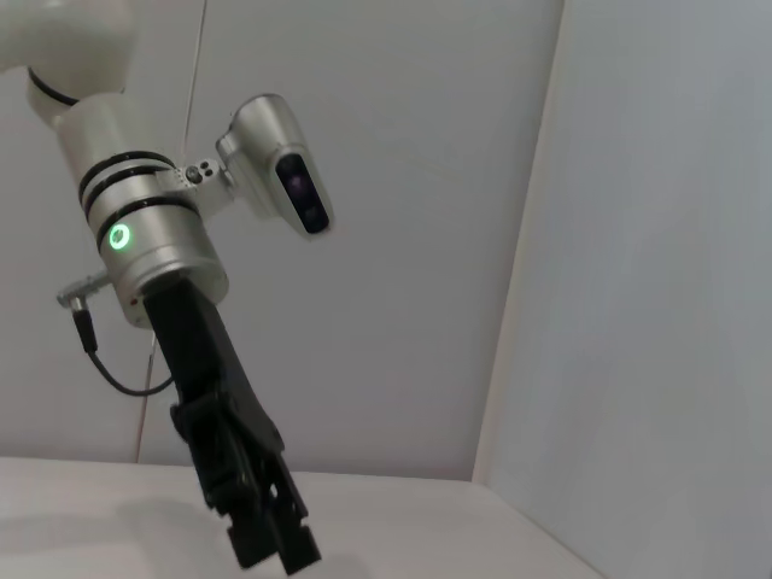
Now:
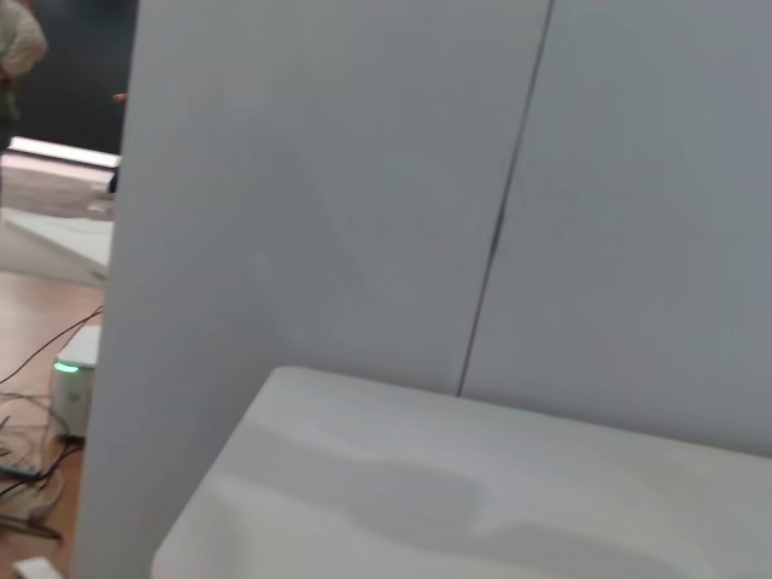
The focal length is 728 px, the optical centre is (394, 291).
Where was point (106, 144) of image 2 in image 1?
out of view
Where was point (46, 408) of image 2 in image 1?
out of view
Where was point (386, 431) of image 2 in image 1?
[36, 518]
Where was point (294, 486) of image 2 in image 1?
out of view
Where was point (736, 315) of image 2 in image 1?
[398, 351]
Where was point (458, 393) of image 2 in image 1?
[136, 460]
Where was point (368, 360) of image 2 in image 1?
[26, 437]
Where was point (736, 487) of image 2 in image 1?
[404, 512]
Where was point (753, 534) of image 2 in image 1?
[411, 558]
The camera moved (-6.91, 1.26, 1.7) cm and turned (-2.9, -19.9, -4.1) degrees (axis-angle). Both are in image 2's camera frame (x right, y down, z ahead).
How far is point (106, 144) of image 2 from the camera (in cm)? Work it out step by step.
Match in image 1: out of view, so can't triangulate
Estimated depth ~ 446.1 cm
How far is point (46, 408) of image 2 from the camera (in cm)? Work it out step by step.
Match in image 1: out of view, so can't triangulate
Estimated depth ~ 184.0 cm
